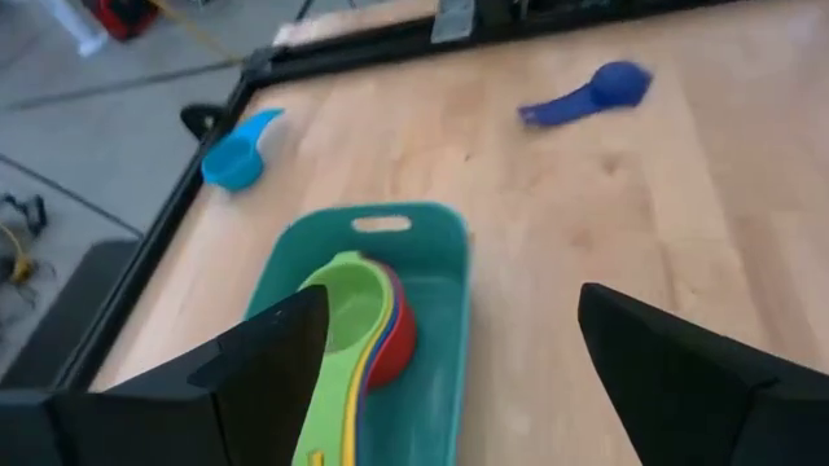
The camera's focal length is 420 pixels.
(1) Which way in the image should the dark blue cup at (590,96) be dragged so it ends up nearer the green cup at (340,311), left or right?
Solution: left
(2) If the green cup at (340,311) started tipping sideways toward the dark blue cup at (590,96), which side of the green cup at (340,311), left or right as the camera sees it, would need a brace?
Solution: right
